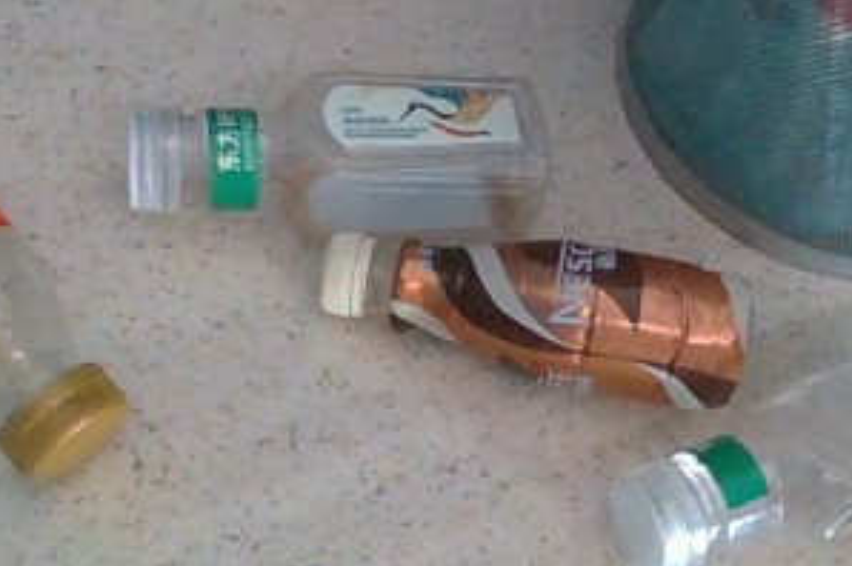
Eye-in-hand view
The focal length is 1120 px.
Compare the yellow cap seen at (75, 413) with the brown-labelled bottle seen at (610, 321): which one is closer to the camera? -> the yellow cap
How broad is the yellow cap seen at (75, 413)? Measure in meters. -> 0.039 m
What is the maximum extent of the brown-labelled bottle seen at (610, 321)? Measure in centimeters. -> 16.0 cm
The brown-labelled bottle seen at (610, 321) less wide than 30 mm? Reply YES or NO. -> NO
